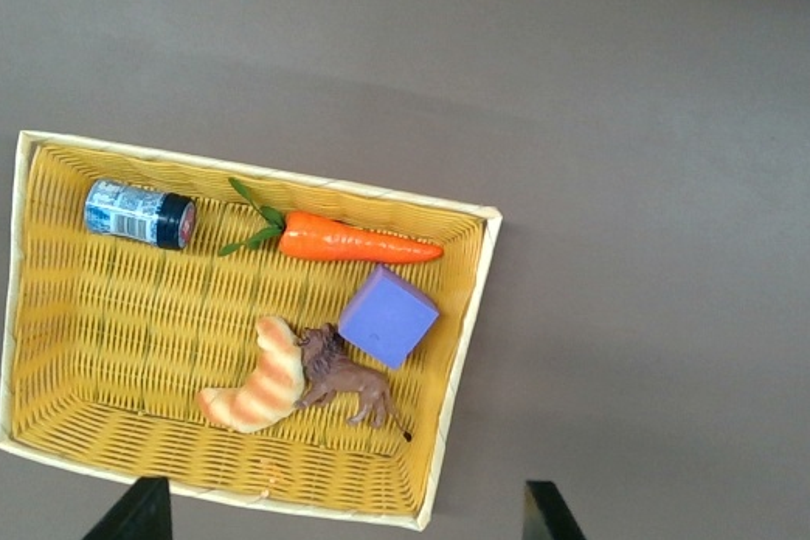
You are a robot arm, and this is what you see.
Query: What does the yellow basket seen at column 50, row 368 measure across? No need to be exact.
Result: Roughly 15 in.
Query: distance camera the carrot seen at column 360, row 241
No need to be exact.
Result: Roughly 21 in.
